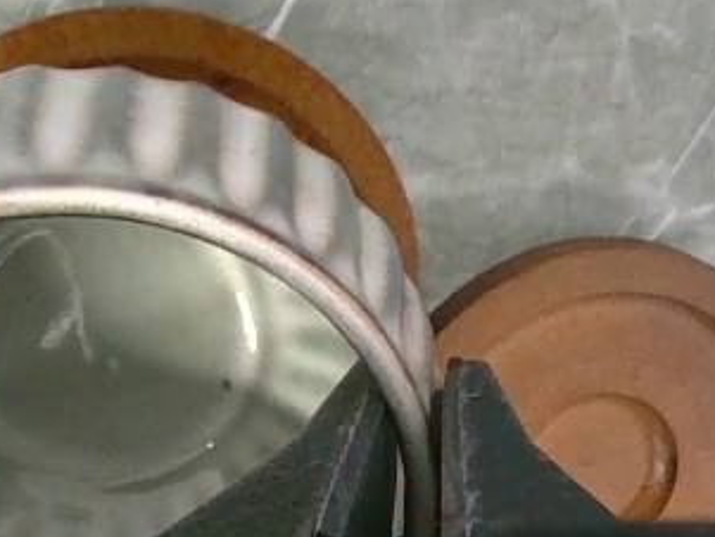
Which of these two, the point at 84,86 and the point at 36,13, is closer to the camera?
the point at 84,86

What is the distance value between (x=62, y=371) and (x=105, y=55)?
5.9 cm

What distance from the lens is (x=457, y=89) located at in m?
0.217

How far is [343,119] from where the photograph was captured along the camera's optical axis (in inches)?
8.01

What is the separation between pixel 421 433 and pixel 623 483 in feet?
0.431

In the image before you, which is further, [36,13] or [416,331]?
[36,13]

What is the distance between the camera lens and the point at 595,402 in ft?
0.765

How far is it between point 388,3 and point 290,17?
0.79 inches

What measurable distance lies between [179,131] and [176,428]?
72 mm

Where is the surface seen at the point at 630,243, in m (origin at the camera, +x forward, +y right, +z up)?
(0.223, 0.061, 0.005)

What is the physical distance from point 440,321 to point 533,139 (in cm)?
4.5

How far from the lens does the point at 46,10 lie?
0.202 metres

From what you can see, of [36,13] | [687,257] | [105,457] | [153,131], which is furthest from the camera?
[687,257]

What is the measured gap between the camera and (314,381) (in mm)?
169

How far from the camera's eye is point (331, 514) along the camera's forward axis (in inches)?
3.64

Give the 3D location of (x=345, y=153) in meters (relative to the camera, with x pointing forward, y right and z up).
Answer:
(0.205, -0.002, 0.023)

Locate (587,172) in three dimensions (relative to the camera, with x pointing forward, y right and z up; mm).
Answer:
(226, 52, 21)

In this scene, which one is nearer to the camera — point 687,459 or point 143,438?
point 143,438

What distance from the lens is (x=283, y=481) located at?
0.098 meters

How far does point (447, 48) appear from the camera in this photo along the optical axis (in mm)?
215

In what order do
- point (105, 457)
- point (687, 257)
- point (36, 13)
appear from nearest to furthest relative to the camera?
point (105, 457) → point (36, 13) → point (687, 257)

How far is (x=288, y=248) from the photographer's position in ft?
0.387
